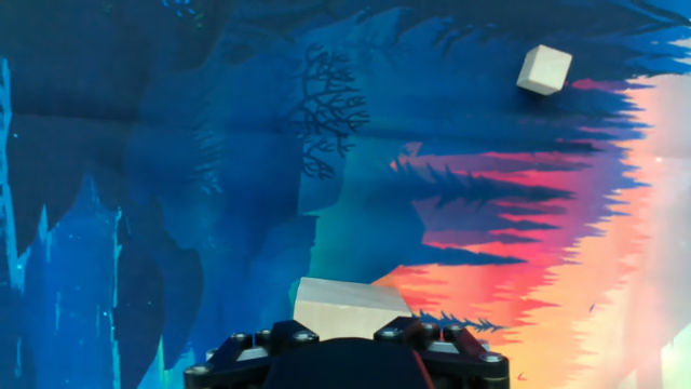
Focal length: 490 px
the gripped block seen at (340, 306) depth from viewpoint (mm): 237
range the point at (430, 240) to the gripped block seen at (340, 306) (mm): 88
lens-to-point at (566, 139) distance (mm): 296
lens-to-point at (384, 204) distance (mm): 299
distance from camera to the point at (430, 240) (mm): 301
